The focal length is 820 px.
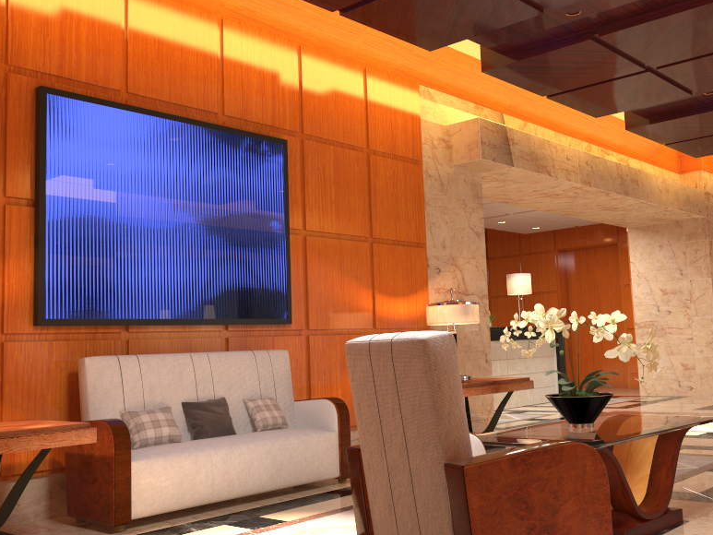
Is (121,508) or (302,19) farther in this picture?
(302,19)

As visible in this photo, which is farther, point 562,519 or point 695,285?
point 695,285

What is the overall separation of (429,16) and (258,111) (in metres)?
1.51

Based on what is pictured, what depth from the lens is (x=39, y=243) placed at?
4.93 meters

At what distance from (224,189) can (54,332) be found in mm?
1608

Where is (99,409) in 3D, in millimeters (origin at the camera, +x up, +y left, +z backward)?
(-825, 1498, -4860)

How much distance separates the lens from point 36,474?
4879 mm

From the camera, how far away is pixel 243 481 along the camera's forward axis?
16.4ft

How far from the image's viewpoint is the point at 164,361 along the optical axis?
207 inches

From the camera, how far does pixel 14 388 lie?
15.8ft

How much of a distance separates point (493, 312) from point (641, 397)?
455 cm

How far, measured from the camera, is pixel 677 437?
4092mm

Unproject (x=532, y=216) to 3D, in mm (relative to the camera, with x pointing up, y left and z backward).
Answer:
(828, -2849, -13082)

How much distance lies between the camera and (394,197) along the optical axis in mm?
7469

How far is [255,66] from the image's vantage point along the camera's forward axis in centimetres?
638

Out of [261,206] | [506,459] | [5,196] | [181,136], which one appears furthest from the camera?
[261,206]

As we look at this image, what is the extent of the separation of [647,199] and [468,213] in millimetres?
3762

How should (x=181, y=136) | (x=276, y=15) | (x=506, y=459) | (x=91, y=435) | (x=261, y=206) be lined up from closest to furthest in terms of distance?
(x=506, y=459)
(x=91, y=435)
(x=181, y=136)
(x=261, y=206)
(x=276, y=15)

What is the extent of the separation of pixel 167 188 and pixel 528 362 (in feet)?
25.0

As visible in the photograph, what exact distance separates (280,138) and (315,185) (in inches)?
20.9

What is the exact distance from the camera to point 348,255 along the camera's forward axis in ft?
22.8

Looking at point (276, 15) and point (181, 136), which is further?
point (276, 15)

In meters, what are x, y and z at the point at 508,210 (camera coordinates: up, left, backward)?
(0.87, -2.34, -12.45)
